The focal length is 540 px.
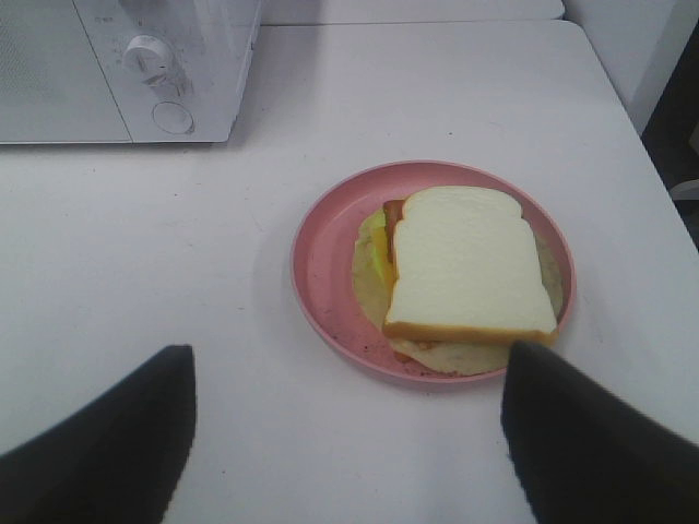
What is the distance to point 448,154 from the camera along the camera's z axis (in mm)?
529

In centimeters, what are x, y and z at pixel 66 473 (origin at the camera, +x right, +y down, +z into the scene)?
(-3.6, 3.0, 7.0)

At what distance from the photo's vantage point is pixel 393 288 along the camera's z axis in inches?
14.48

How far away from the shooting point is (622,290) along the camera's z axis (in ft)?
1.391

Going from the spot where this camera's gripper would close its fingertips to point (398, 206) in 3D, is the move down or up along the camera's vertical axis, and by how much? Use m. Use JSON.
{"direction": "up", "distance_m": 0.059}

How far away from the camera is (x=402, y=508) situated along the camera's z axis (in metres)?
0.328

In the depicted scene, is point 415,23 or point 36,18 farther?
point 415,23

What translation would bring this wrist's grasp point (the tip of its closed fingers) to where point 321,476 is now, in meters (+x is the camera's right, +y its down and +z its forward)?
(-0.017, 0.115, 0.221)

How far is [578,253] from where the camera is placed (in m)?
0.448

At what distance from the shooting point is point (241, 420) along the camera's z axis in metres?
0.365

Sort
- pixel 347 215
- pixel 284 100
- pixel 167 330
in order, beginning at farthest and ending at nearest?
pixel 284 100
pixel 347 215
pixel 167 330

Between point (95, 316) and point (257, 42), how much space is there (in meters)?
0.394

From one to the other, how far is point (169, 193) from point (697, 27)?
1.714 ft

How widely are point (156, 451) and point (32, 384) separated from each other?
1.152ft

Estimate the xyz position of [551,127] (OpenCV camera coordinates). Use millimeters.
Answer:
(203, -115, 553)

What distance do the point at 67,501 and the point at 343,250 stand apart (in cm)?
38.1

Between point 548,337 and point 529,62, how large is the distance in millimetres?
395

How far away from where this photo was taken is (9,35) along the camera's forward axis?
44.0cm

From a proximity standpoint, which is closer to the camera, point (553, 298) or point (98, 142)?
point (553, 298)

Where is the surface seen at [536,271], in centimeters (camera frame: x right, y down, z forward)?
(12.8, 2.0, 37.3)

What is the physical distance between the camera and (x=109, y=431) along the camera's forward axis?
81mm

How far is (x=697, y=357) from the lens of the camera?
0.386 meters

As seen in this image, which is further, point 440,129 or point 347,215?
point 440,129

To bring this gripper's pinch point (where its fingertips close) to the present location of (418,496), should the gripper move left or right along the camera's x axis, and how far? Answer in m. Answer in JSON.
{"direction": "right", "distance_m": 0.042}

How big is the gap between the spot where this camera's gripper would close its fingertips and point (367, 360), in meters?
0.268

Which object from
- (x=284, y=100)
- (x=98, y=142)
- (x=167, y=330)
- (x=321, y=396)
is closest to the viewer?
(x=321, y=396)

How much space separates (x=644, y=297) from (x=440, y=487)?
8.57 inches
